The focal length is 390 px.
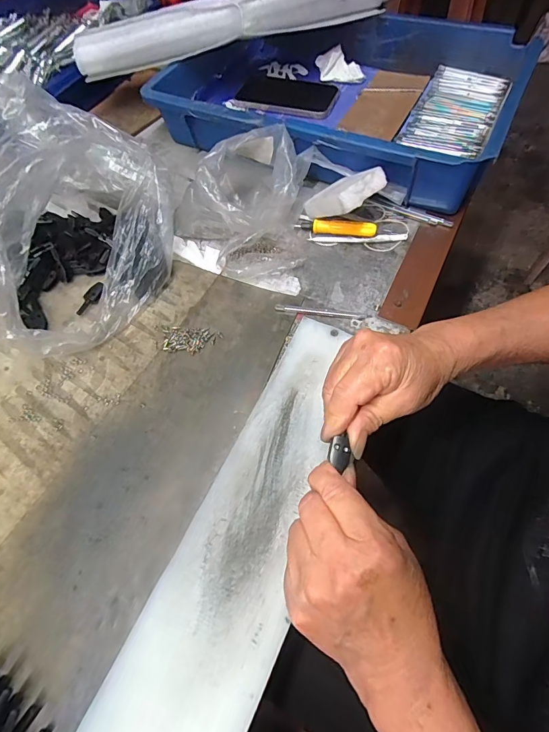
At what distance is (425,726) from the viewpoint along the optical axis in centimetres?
20.5

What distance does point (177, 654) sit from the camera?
276 mm

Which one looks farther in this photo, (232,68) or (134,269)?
(232,68)

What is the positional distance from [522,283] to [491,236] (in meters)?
0.175

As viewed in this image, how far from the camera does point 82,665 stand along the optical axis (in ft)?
0.940

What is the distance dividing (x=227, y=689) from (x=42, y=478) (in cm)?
21.3

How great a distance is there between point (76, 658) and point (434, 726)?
228 mm

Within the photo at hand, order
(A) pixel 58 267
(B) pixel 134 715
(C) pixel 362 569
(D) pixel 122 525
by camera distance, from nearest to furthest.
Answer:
(C) pixel 362 569
(B) pixel 134 715
(D) pixel 122 525
(A) pixel 58 267

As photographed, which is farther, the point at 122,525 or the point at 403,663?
the point at 122,525

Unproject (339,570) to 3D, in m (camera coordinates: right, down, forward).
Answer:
(0.033, 0.101, 0.208)

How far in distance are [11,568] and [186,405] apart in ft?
0.568

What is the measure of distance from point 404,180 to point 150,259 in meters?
0.280

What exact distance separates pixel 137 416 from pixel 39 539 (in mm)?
114

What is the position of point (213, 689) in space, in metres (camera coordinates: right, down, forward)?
(-0.038, 0.199, 0.267)

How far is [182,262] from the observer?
1.413ft

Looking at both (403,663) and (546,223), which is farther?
(546,223)

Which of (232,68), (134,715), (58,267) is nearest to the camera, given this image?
(134,715)

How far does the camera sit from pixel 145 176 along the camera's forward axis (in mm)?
370

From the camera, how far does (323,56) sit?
53.4 cm

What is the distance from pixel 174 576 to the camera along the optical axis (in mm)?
296

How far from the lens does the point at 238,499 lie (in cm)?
31.4

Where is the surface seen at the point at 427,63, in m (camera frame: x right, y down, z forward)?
(0.214, -0.423, 0.501)

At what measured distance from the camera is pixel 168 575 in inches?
11.70
